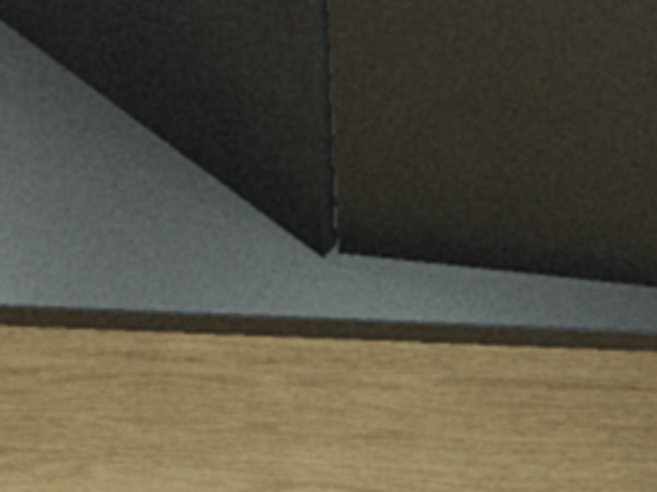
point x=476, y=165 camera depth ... 104.7 centimetres
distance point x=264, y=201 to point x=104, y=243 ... 11.4 centimetres
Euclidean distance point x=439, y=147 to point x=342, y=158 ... 6.5 centimetres
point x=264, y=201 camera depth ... 116.0 centimetres
